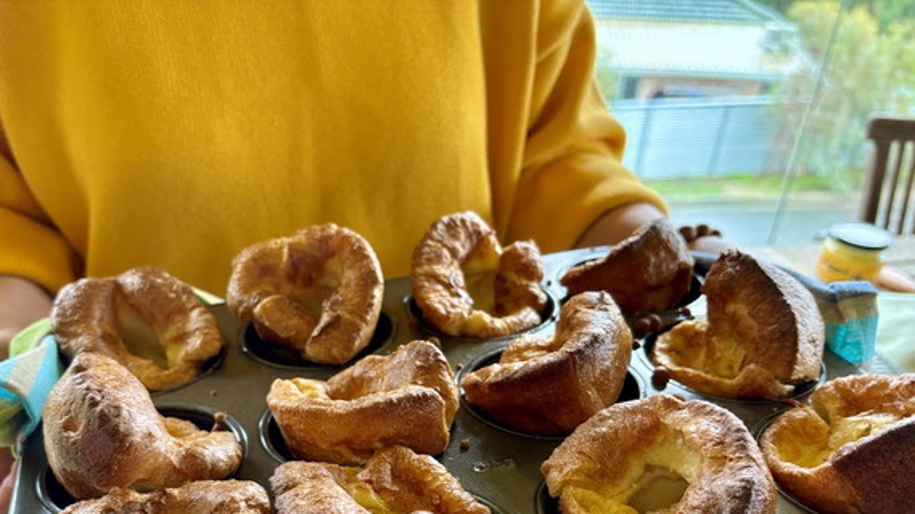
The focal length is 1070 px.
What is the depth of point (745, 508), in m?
0.557
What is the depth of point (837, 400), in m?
0.653
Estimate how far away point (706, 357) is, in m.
0.724
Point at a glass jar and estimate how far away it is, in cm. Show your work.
Pixel: (853, 252)
Edge pixels: (816, 270), (890, 233)
Span in the image = √((890 − 816)² + (270 − 233)²) = 83 px
Physical span ≈ 7.8 cm
Depth = focal length × physical span ÷ span in the image = 1070 × 7.8 ÷ 83 = 100.6 cm
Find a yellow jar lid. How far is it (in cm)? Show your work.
Pixel: (861, 235)
Edge pixels: (828, 228), (891, 241)
Span in the image = √((891 − 828)² + (241 − 228)²) = 64 px
Physical span ≈ 6.1 cm
Depth = focal length × physical span ÷ span in the image = 1070 × 6.1 ÷ 64 = 102.0 cm
